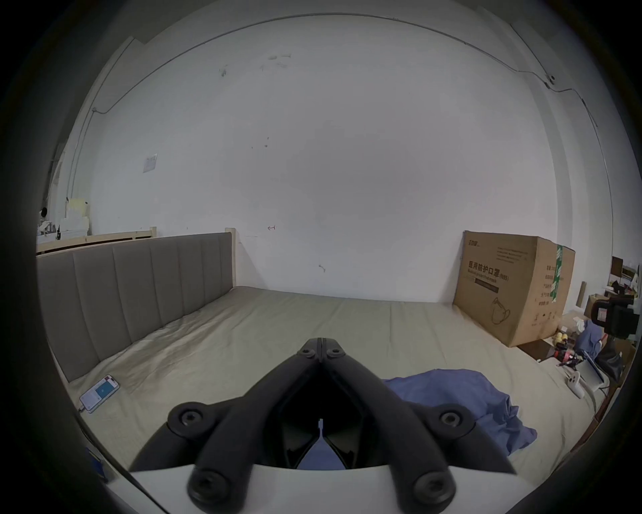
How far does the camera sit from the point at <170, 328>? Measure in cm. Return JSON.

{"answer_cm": 56.6}

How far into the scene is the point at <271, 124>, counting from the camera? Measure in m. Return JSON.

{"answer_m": 1.049}

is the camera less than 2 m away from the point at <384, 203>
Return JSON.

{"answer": true}

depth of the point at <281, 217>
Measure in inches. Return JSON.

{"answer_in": 44.8}

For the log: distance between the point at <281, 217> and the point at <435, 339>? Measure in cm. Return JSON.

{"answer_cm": 105.7}

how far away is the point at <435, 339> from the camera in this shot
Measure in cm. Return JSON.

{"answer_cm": 66.0}

